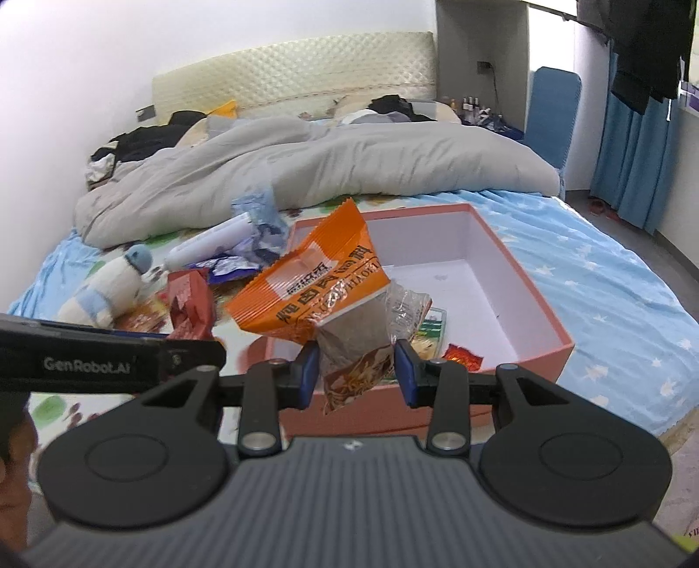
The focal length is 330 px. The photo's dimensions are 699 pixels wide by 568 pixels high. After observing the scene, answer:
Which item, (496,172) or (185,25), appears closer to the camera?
(496,172)

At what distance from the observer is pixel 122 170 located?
118.4 cm

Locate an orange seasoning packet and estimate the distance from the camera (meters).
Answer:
[314, 284], 0.152 meters

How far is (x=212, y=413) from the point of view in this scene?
2.87 inches

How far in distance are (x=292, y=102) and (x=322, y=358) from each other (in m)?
1.980

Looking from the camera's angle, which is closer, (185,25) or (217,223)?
(217,223)

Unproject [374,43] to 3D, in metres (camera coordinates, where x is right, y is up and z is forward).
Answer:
(0.111, 1.375, 1.620)

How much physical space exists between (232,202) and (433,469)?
810mm

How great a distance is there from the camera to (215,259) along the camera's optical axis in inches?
25.69

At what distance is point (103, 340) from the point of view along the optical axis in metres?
0.085

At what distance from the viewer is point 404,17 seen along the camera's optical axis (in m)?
1.583

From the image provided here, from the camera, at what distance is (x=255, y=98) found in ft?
5.638

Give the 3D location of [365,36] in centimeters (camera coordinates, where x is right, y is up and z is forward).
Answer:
(5.5, 141.5, 159.1)

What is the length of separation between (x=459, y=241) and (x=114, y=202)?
3.414ft

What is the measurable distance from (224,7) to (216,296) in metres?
1.983

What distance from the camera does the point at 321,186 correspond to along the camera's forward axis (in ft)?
2.689

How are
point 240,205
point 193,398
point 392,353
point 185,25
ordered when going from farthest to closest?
point 185,25 > point 240,205 > point 392,353 > point 193,398

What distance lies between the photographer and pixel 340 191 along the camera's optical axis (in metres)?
0.825
